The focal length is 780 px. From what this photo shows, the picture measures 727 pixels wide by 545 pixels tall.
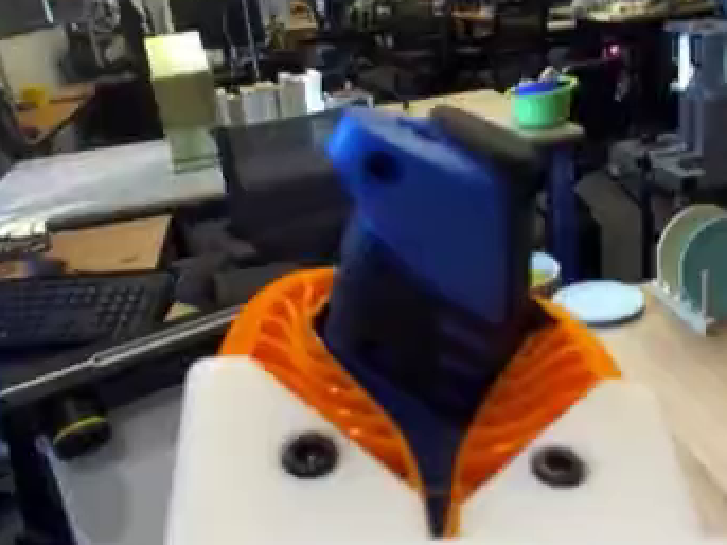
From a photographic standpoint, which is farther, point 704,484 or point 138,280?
point 138,280

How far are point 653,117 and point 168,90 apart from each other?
2772 millimetres

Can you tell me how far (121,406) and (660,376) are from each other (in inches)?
24.98

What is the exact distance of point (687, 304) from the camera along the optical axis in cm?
87.3

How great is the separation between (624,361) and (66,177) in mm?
2093

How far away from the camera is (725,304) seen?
854 mm

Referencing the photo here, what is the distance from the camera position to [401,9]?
498.8 centimetres

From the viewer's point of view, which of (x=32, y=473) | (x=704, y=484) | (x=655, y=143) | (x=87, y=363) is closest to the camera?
(x=87, y=363)

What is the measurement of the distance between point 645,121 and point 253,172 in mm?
2825

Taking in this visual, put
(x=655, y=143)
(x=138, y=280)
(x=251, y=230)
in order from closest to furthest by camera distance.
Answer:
(x=138, y=280)
(x=251, y=230)
(x=655, y=143)

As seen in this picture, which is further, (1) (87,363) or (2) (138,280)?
(2) (138,280)

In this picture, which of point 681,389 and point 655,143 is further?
point 655,143

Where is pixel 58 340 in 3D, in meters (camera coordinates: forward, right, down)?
(1.031, -0.388, 0.086)

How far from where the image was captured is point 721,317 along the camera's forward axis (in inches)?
33.81

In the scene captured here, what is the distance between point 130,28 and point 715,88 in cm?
343.2

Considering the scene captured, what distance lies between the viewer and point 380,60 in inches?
195.45

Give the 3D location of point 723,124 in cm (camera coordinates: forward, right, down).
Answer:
(361.0, 174.5, -71.9)

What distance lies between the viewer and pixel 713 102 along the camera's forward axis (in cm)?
355.8

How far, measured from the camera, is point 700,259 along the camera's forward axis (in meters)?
0.84

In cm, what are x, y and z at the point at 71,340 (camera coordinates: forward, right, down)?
(103.0, -37.2, 8.6)

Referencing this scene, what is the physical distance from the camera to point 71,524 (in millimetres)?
277

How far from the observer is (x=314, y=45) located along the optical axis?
4887 mm

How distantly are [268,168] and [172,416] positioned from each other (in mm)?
1766
